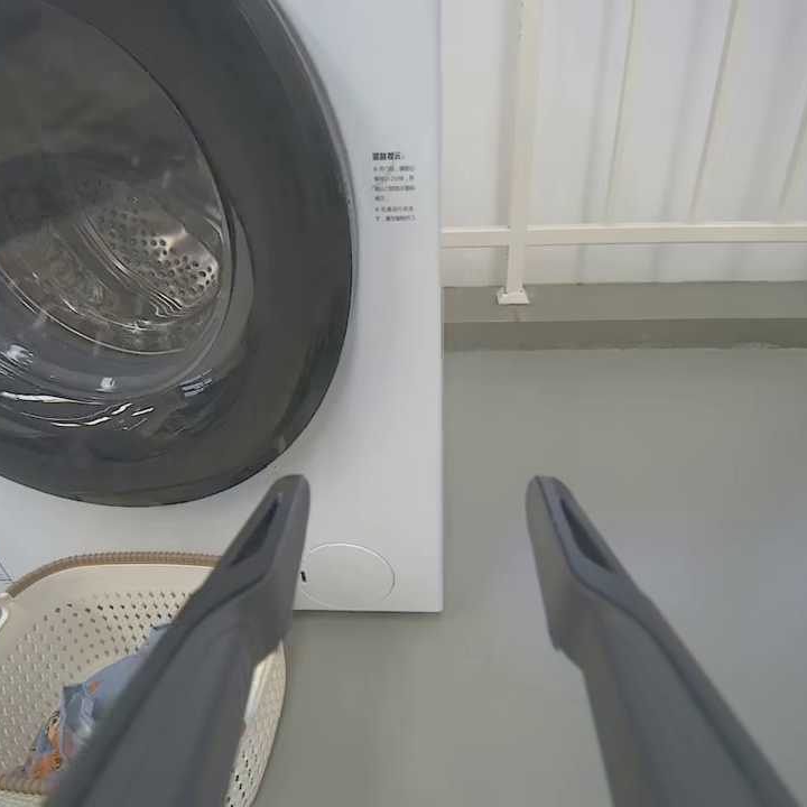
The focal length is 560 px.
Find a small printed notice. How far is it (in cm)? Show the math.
Pixel: (392, 169)
Opposite edges: (393, 151), (393, 222)
Apparent size = 222 − 151 = 71 px
True size ≈ 4.5 cm
Depth = focal length × true size ÷ apparent size = 560 × 4.5 ÷ 71 = 35.5 cm
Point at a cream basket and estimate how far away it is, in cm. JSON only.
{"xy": [83, 606], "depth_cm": 57.1}
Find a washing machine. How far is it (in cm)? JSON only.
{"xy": [79, 203], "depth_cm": 45.0}
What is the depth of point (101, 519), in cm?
56.6
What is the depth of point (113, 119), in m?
0.400
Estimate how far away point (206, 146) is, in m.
0.351
